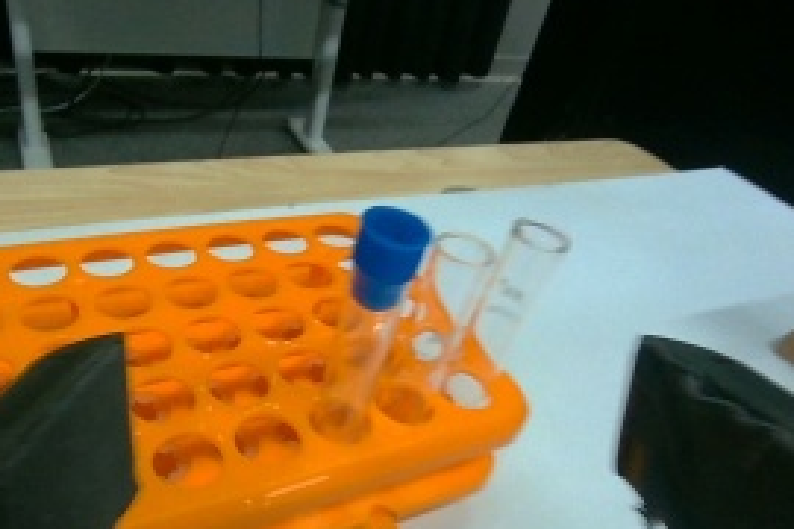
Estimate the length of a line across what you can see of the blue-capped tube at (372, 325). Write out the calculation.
Physical span ≈ 1.4 cm
Edges: (339, 317), (393, 331)
Span in pixels = √((393 − 339)² + (331 − 317)²) = 56 px
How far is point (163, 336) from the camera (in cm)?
19.9
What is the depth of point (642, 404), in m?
0.09
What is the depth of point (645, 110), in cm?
122.5
